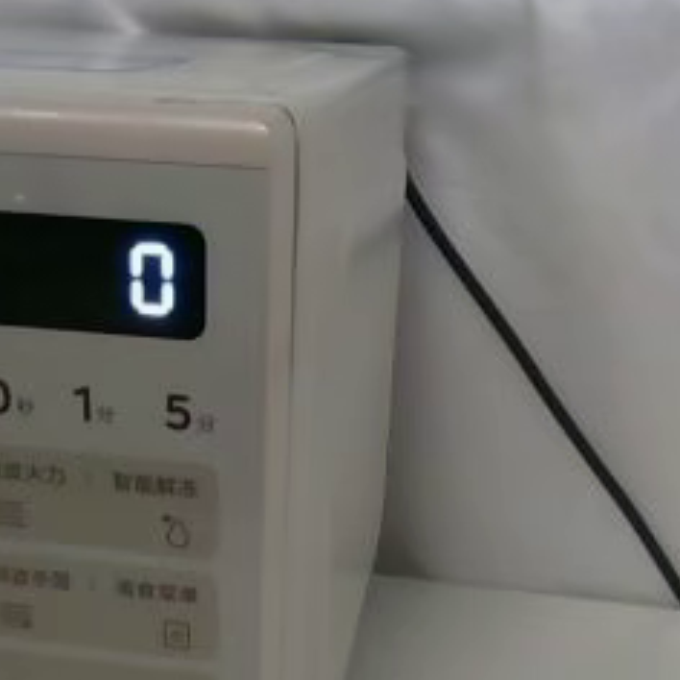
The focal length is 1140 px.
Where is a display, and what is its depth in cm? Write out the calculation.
Pixel: (30, 266)
Opposite edges: (76, 329), (84, 216)
Size in the image = √((84 − 76)² + (329 − 216)²) = 113 px
Physical size ≈ 2.3 cm
Depth = focal length × physical size / size in the image = 1140 × 2.3 / 113 = 23.2 cm
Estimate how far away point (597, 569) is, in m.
0.57
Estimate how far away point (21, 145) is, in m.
0.22
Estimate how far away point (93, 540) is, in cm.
25.4
